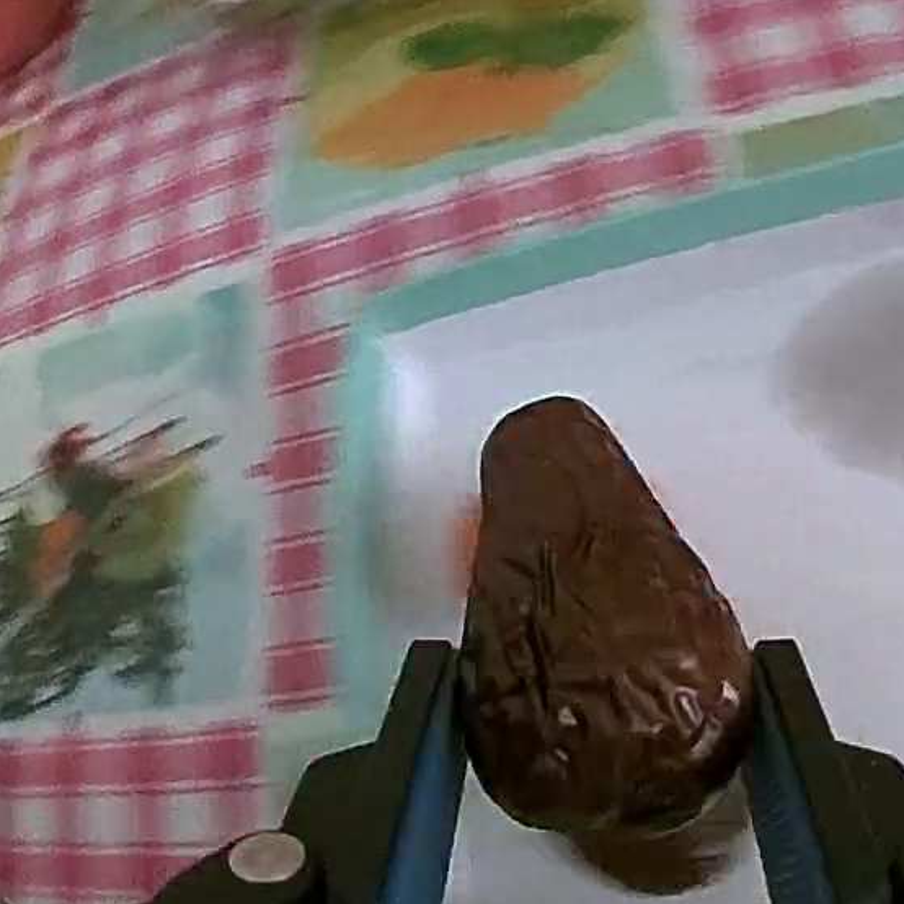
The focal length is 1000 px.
Suppose the dark brown avocado gets bumped rightward in the photo. Does that move it toward the centre? Answer: no
If you faced the camera, which of your ears, right or left, would be nearer to the dark brown avocado? Answer: left
